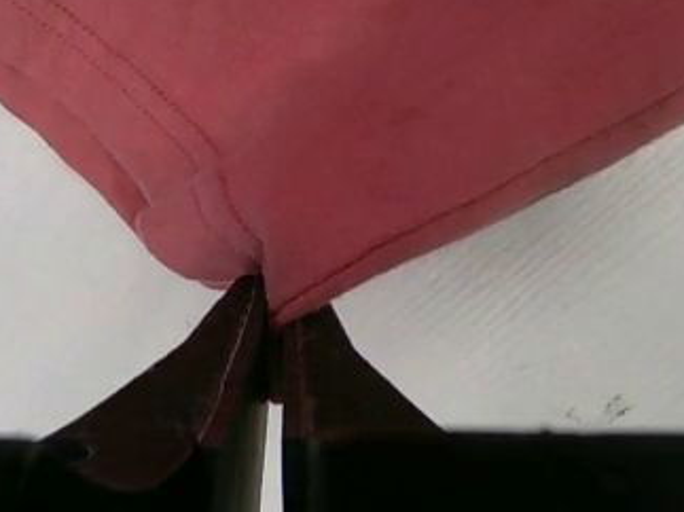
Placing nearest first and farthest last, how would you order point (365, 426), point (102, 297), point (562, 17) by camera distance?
point (365, 426) < point (562, 17) < point (102, 297)

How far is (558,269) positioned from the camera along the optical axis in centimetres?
21.7

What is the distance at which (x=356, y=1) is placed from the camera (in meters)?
0.197

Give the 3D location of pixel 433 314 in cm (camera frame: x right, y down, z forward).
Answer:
(2.4, 1.6, 22.7)

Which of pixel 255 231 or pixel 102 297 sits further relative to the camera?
pixel 102 297

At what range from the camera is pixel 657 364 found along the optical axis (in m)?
0.225

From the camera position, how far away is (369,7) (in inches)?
7.74

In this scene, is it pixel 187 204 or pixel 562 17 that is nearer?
pixel 562 17

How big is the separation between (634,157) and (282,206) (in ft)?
0.283

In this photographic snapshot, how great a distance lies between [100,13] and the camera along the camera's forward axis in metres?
0.206

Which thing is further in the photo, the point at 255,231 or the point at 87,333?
the point at 87,333

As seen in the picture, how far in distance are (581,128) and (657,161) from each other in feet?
0.080

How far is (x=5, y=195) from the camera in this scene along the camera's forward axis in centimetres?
22.8

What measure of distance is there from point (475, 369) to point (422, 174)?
6.6 centimetres

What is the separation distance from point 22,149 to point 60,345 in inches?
2.43

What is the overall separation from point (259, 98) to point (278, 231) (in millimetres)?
36

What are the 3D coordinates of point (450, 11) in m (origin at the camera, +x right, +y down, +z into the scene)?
(0.026, -0.058, 0.195)

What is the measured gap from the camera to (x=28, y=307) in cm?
24.2

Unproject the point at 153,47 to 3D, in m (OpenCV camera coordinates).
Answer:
(-0.048, -0.053, 0.207)

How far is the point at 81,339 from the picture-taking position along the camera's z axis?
245 millimetres

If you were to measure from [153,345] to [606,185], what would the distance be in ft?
0.438

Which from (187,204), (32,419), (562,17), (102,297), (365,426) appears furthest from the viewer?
(32,419)

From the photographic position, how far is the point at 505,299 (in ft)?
0.730
